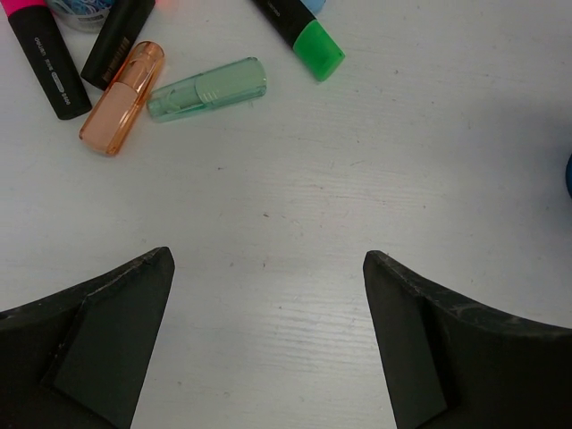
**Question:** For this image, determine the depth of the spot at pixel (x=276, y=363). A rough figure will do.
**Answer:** Approximately 25 centimetres.

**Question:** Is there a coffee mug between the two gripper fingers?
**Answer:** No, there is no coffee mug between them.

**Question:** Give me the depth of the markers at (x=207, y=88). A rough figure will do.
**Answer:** Depth: 24 centimetres.

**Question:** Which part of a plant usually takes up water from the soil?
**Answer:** The roots

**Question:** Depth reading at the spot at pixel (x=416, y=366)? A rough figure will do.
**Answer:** Approximately 9 centimetres.

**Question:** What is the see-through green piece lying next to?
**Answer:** The see-through orange piece

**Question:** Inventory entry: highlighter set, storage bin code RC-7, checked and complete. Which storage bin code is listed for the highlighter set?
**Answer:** RC-7

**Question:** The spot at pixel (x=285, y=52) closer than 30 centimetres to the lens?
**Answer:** Yep.

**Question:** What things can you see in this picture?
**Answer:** Markers, clear coloured caps, a table, gripper fingers

